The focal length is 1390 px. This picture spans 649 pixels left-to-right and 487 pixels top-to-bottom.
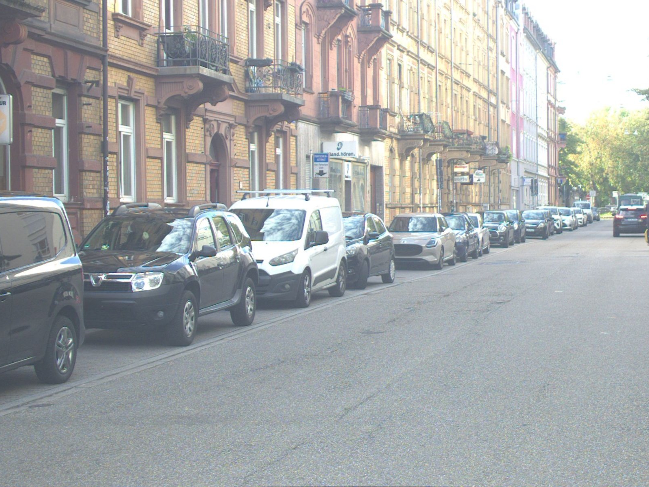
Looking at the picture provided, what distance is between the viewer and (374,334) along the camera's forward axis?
57.3 ft

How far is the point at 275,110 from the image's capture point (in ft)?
117

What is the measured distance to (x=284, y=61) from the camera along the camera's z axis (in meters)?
35.3

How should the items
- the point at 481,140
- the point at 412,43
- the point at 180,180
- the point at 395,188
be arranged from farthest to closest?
1. the point at 481,140
2. the point at 412,43
3. the point at 395,188
4. the point at 180,180

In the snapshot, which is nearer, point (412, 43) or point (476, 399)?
point (476, 399)

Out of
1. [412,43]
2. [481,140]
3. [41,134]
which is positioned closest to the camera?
[41,134]

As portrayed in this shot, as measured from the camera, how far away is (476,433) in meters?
9.81

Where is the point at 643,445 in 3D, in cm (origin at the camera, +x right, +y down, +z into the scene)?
(214, 135, 933)

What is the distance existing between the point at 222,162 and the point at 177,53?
3420 mm

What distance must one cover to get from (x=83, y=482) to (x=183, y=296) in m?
7.91

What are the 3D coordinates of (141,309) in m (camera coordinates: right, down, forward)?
(-2.10, 0.75, 15.96)

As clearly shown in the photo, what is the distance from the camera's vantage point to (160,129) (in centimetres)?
2887

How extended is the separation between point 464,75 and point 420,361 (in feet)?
190

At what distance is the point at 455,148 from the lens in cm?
6339

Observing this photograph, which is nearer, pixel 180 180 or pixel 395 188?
pixel 180 180

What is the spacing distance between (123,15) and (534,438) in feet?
62.5

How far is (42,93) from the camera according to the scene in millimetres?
23337

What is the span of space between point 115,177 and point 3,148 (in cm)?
359

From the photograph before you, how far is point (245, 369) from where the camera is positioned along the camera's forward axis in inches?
561

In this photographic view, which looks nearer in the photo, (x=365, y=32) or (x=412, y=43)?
(x=365, y=32)

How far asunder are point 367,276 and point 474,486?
19119 mm

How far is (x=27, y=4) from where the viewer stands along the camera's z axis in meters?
20.4

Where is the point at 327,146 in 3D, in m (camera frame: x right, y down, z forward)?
(0.08, -2.93, 42.42)
